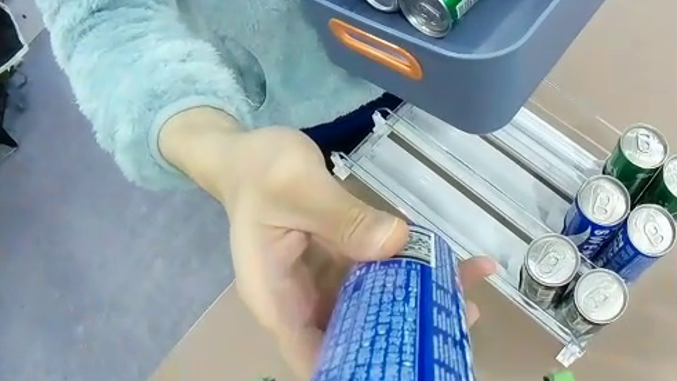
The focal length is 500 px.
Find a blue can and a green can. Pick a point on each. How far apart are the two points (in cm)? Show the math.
Blue can: pixel (600, 206), depth ≈ 44.9 cm
Green can: pixel (640, 151), depth ≈ 46.1 cm
Gap in the image plane ≈ 7.7 cm
Depth gap = 46.1 - 44.9 = 1.2 cm
Straight-line distance = √(gap in the image plane² + depth gap²) = √(7.7² + 1.2²) = 7.8 cm
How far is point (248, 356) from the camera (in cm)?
57.8
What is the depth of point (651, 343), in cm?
53.1
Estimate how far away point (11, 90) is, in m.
2.080
